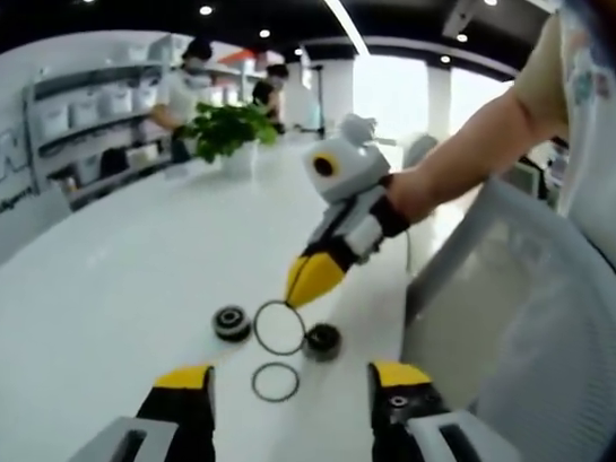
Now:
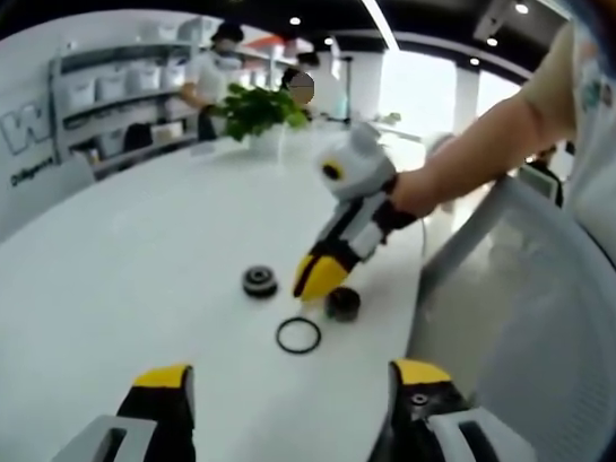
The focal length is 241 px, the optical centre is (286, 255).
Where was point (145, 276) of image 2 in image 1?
[117, 320]
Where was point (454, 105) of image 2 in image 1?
[428, 105]
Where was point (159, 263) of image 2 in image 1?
[131, 305]
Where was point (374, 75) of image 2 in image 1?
[346, 82]
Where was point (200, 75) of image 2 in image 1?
[170, 95]
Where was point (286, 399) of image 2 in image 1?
[268, 449]
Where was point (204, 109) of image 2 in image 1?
[175, 130]
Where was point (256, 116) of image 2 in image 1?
[225, 136]
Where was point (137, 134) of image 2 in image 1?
[112, 160]
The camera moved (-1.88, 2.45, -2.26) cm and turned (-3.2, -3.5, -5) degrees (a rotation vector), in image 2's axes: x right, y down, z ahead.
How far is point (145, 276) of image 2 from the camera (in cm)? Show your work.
In image 1: (117, 320)
Lens distortion: too large to triangulate
Depth by eye ≈ 30.5 cm
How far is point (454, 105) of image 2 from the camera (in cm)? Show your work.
In image 1: (428, 105)
Lens distortion: too large to triangulate
Depth by eye ≈ 324.0 cm
